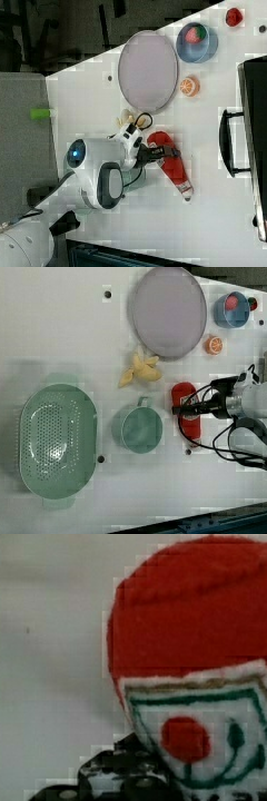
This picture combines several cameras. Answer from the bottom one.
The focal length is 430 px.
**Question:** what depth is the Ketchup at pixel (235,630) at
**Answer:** Roughly 10.6 cm.

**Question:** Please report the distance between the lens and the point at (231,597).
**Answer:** Roughly 10.6 cm.

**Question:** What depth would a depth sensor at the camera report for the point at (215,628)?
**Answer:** Roughly 10.7 cm.

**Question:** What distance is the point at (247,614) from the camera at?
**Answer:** Roughly 10.5 cm.

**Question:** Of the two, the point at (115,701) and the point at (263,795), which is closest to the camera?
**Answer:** The point at (263,795).

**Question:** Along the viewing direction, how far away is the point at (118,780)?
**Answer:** Roughly 11.1 cm.

